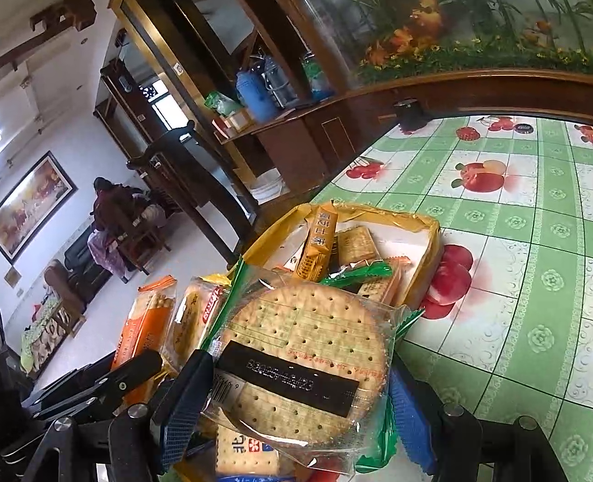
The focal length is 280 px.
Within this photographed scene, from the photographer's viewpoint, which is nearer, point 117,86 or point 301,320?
point 301,320

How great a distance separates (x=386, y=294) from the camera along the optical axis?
8.01 inches

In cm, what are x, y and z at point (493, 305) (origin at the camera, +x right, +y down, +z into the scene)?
(15.5, 4.5, 17.8)

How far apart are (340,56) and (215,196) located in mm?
951

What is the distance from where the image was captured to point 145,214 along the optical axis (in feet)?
9.46

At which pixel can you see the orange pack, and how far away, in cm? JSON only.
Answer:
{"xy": [144, 326], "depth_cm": 18.0}

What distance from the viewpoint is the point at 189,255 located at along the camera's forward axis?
8.644 ft

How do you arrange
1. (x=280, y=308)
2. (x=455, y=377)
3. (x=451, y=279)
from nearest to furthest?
(x=280, y=308), (x=455, y=377), (x=451, y=279)

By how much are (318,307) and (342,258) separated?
11.6cm

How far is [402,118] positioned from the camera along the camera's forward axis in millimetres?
513

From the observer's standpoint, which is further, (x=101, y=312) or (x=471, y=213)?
(x=101, y=312)

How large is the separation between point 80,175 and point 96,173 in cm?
29.5

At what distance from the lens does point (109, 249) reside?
8.713 ft

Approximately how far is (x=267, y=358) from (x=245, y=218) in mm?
1055

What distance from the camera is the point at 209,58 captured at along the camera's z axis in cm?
175.8

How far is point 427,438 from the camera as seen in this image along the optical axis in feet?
0.19

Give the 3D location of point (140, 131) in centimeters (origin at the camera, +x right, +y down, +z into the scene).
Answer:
(-203.2, -152.7, 313.8)

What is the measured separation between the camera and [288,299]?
0.12m

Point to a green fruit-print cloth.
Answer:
(539, 247)
